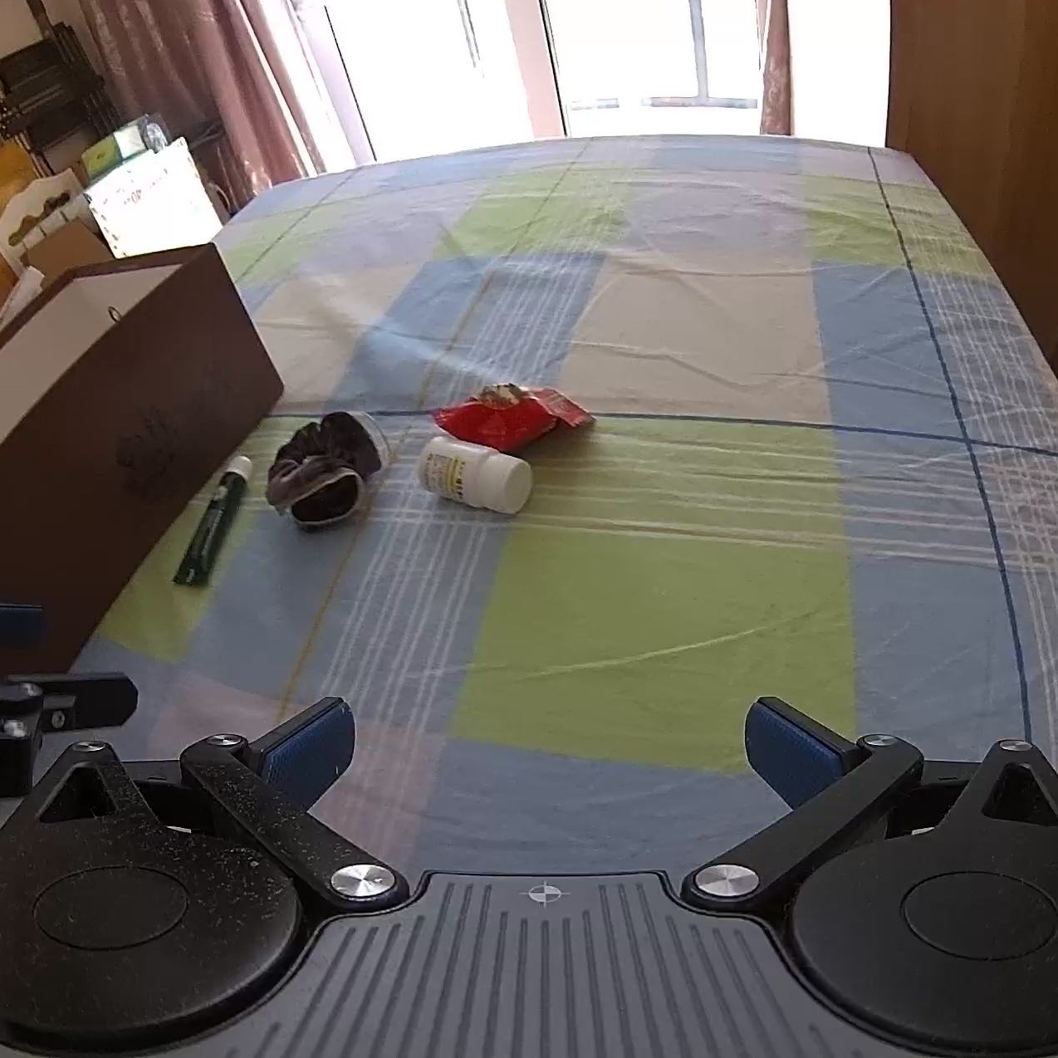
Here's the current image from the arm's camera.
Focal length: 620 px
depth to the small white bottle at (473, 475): 27 cm
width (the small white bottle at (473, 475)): 3 cm
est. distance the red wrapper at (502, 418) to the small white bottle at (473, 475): 3 cm
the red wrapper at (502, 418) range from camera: 29 cm
